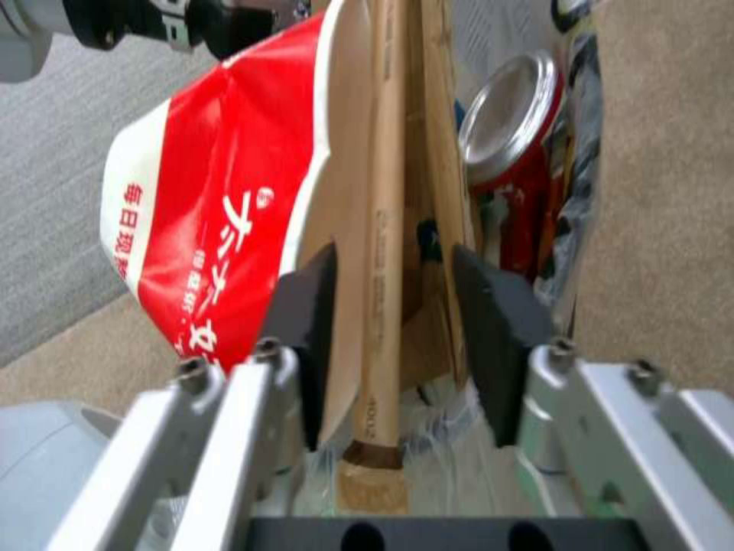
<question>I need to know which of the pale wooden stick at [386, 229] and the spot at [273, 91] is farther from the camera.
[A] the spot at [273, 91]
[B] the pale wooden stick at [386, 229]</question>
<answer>[A]</answer>
